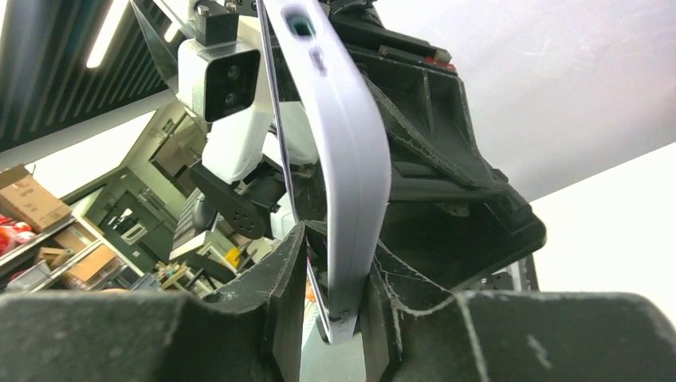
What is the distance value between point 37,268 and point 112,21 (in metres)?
2.097

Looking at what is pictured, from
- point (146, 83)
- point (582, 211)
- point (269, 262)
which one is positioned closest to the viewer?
point (269, 262)

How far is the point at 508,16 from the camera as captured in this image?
1.685 feet

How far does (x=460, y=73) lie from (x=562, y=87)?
0.514ft

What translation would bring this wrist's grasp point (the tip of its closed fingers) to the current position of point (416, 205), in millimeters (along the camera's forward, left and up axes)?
(31, -44, 10)

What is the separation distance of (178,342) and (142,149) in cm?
571.9

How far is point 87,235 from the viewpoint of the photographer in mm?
3017

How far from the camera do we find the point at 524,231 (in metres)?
0.164

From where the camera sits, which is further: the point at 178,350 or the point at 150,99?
the point at 150,99

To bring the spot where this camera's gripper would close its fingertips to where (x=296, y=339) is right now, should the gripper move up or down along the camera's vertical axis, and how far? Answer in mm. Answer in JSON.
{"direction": "down", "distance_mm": 28}

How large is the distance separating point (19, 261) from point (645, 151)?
147.21 inches

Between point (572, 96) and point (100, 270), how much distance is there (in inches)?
133.97

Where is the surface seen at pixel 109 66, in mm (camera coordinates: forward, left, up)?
(3374, 2240, 1245)

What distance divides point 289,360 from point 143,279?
3.544 metres

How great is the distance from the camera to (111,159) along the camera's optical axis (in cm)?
472.1

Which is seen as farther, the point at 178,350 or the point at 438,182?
the point at 438,182

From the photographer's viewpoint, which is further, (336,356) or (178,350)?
(336,356)

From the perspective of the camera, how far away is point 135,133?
4740 mm

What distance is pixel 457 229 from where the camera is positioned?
0.177m

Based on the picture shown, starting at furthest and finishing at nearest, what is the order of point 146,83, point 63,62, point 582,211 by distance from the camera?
point 146,83, point 63,62, point 582,211

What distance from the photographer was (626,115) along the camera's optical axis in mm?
529

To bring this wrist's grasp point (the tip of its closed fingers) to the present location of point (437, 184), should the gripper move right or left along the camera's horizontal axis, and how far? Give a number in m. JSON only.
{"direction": "right", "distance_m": 0.050}

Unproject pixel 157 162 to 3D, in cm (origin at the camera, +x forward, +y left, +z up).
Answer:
(504.6, 263.1, 43.5)

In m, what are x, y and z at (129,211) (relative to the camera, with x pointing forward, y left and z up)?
(4.941, 2.984, -0.275)

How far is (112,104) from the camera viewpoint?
3942 mm

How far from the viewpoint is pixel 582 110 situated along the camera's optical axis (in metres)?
0.546

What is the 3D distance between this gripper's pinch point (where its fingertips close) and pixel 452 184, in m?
0.066
